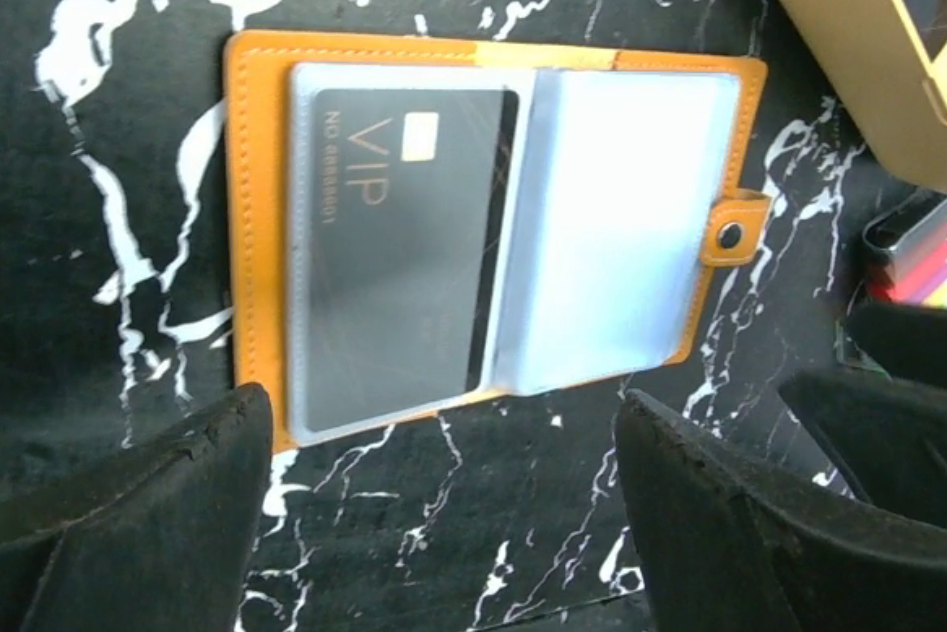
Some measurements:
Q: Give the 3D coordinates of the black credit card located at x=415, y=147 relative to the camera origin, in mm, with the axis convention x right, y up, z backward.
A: [-8, 37, -161]
